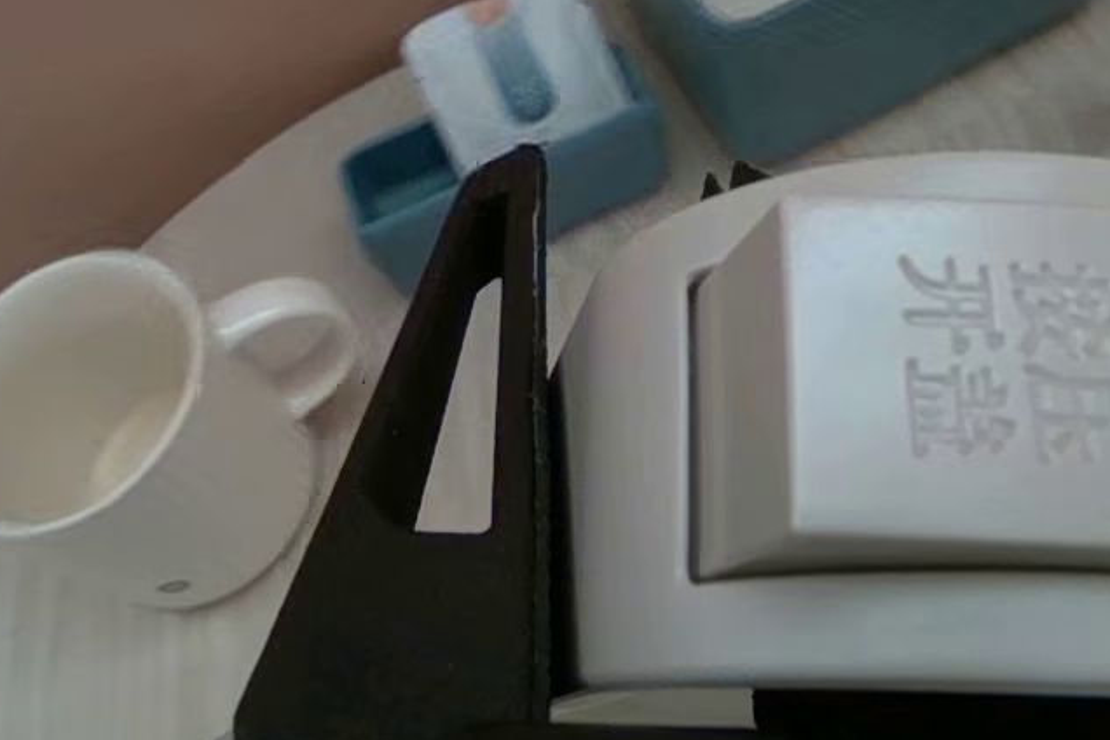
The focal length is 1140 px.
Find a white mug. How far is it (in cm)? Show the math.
Location: (178, 507)
Opposite edges: (78, 573), (174, 274)
Size in pixels = sqrt((174 - 78)^2 + (573 - 274)^2) = 314 px
Real size ≈ 9.4 cm
Distance = focal length * real size / size in pixels = 1140 * 9.4 / 314 = 34.1 cm
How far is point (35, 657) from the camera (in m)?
0.401
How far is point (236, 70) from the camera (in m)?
0.499
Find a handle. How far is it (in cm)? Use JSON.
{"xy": [273, 302], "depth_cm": 36.2}
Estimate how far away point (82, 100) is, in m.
0.484
